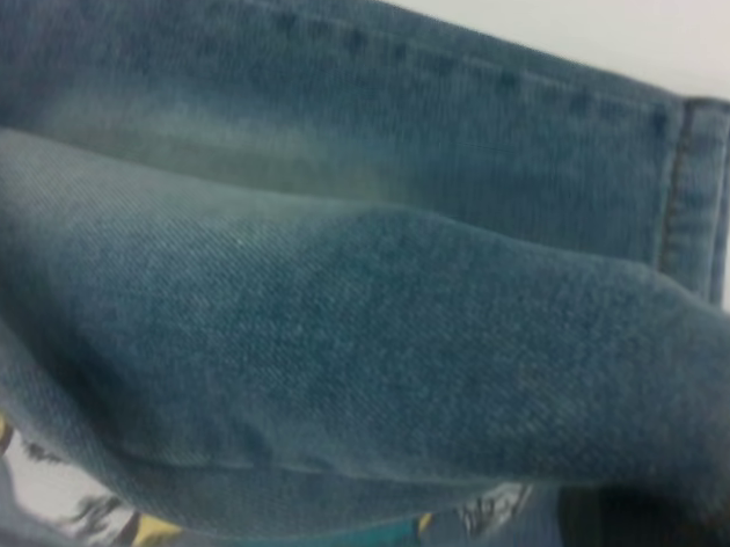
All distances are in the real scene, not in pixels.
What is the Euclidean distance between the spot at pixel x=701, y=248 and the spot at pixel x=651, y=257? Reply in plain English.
The estimated distance from the spot at pixel x=651, y=257 to the spot at pixel x=701, y=248 is 0.7 in.

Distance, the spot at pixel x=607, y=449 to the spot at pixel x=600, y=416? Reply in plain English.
The Euclidean distance from the spot at pixel x=607, y=449 to the spot at pixel x=600, y=416 measures 0.2 in.

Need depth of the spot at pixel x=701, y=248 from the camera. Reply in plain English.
Along the camera's viewing axis, the spot at pixel x=701, y=248 is 10.3 in out.

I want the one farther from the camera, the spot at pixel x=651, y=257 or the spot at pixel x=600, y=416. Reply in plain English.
Ranking the spot at pixel x=651, y=257 and the spot at pixel x=600, y=416 by depth, the farther comes out as the spot at pixel x=651, y=257.

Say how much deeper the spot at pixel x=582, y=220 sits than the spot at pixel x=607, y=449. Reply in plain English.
From the viewpoint, the spot at pixel x=582, y=220 is farther than the spot at pixel x=607, y=449 by approximately 6.2 in.

